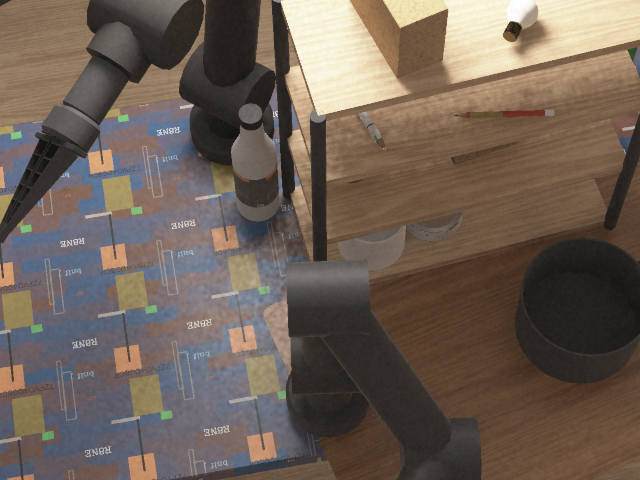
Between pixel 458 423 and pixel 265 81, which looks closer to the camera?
pixel 458 423

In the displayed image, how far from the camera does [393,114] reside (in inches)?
71.76

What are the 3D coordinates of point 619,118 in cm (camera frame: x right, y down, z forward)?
(43.2, -17.5, 218.2)

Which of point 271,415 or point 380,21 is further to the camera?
point 271,415

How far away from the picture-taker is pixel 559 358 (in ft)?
6.347

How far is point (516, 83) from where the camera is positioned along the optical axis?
184.2 centimetres

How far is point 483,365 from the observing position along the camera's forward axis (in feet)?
6.573

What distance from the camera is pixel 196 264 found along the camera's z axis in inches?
81.75

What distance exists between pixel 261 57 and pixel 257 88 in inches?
42.48

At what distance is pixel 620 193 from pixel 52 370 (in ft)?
2.587

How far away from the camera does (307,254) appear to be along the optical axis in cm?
208.3

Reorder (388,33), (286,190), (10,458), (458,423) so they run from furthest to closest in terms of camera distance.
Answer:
(286,190) > (10,458) > (458,423) > (388,33)

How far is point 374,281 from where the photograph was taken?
205.6 cm

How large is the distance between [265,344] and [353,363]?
1.092ft

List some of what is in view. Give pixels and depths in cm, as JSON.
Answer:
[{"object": "pot", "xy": [579, 310], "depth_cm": 203.5}, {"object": "bulb", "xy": [519, 18], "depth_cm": 167.3}]

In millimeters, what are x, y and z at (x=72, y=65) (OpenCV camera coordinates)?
(-506, -357, 3092)

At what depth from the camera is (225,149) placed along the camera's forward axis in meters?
2.121

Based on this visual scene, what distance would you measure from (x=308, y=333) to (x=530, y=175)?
0.440 m
